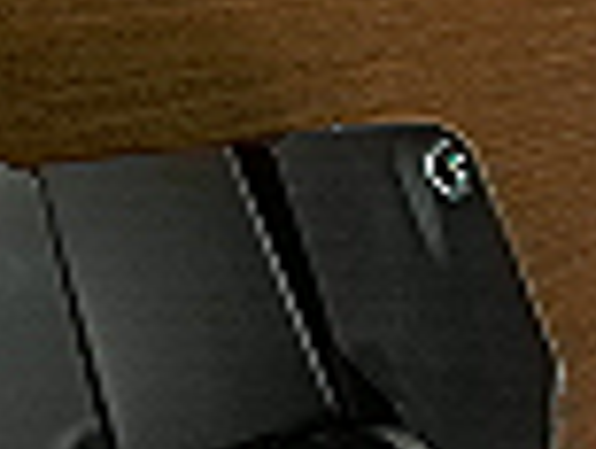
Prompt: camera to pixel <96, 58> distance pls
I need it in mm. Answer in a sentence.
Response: The camera is separated from pixel <96, 58> by 739mm.

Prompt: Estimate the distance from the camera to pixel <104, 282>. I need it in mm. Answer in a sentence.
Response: The depth at pixel <104, 282> is 528mm.

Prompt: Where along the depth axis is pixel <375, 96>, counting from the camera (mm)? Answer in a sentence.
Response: The camera is separated from pixel <375, 96> by 932mm.

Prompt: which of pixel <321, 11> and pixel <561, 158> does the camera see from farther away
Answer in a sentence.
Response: Depth comparison of pixel <321, 11> and pixel <561, 158>: the farther is pixel <561, 158>.

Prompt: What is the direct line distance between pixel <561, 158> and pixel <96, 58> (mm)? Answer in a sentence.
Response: The Euclidean distance from pixel <561, 158> to pixel <96, 58> measures 714mm.

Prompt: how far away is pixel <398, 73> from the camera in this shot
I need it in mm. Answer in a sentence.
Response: The range from the camera to pixel <398, 73> is 909mm.

